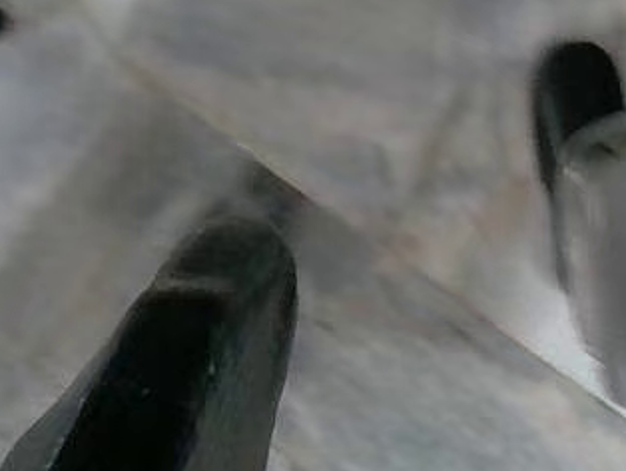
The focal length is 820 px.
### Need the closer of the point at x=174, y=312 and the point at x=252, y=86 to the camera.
the point at x=174, y=312

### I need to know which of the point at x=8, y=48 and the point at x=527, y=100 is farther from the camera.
the point at x=8, y=48

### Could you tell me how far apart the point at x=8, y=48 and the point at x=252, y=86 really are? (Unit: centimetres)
20.3 cm

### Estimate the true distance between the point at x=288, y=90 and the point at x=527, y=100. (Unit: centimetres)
18.3 cm

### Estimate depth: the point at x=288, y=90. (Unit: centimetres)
63.1 cm

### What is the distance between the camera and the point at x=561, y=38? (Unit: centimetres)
57.5 cm

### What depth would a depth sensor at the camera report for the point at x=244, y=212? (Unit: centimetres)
66.2 cm

